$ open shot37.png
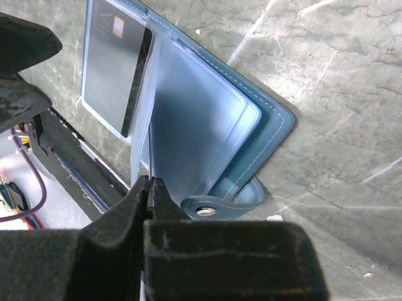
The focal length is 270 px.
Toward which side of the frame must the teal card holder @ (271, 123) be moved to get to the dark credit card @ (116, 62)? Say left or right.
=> left
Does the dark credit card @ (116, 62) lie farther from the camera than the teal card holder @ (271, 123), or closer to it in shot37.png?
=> farther
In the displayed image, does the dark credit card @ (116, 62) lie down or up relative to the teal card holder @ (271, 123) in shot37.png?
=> up
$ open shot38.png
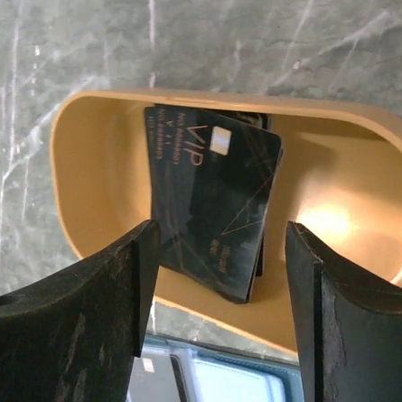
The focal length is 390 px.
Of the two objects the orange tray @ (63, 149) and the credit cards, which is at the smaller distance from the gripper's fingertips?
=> credit cards
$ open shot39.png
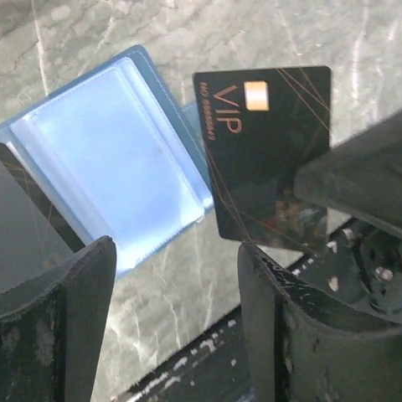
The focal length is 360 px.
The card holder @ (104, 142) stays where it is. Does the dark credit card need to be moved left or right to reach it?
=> left
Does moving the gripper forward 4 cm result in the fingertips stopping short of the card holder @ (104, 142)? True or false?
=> true
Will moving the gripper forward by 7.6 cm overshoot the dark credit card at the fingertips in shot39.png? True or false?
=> true
